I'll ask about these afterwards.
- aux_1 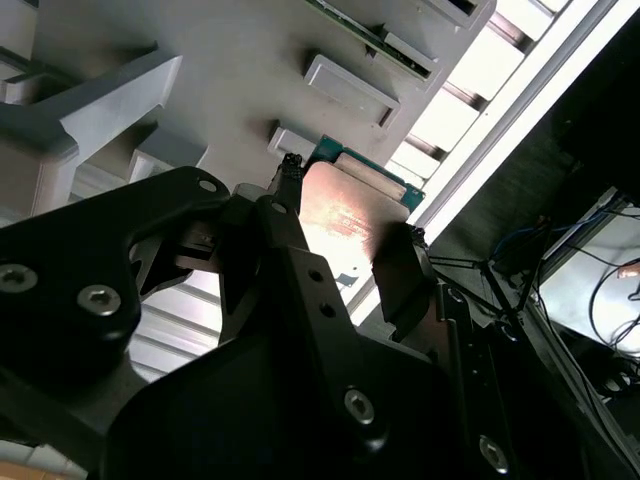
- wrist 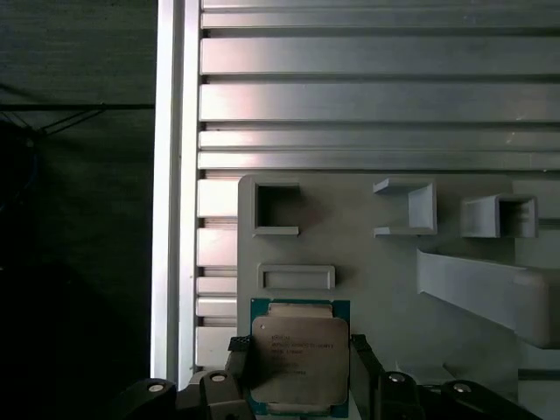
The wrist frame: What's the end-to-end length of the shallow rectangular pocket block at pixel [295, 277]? Approx. 58mm
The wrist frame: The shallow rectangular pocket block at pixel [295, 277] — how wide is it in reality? Approx. 19mm
